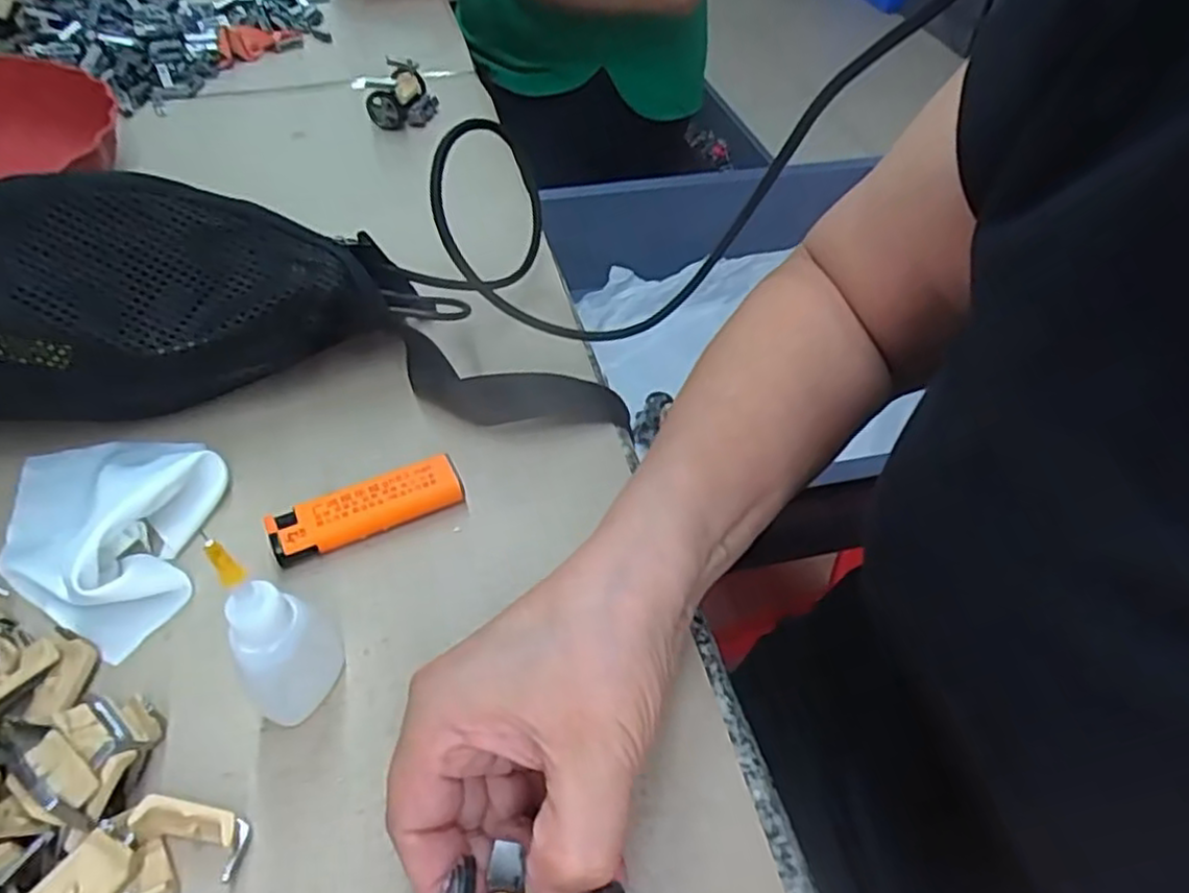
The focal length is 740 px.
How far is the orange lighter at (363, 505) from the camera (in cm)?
32.1
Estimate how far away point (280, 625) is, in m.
0.228
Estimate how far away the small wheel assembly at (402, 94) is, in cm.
57.8
